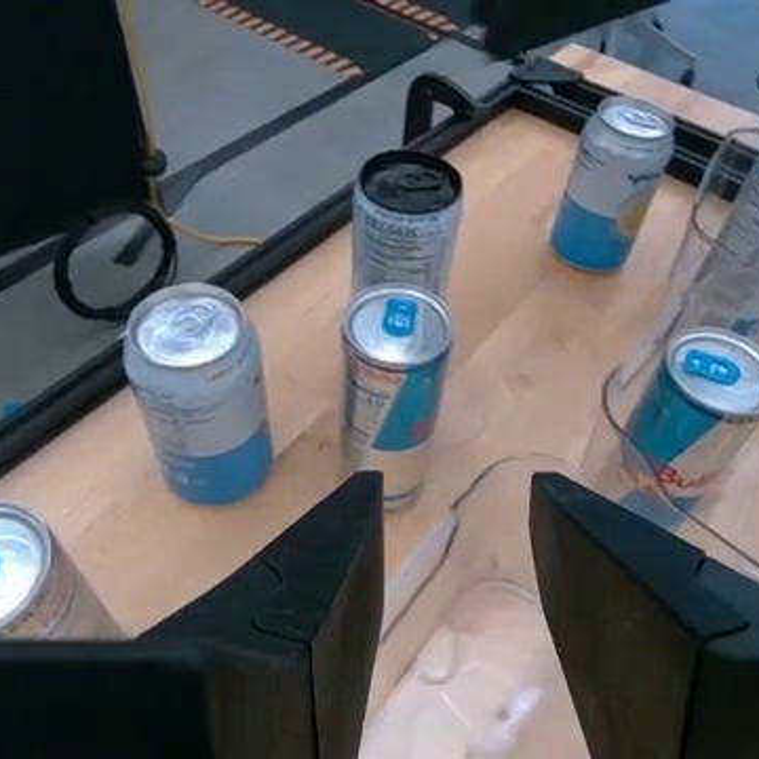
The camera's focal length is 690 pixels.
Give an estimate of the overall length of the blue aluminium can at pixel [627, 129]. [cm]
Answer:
12.8
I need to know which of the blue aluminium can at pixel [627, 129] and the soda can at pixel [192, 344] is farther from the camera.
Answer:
blue aluminium can
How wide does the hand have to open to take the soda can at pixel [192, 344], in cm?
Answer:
6.0
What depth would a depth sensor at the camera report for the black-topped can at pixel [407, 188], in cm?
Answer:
35.0
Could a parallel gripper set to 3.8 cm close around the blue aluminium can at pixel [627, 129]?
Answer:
No
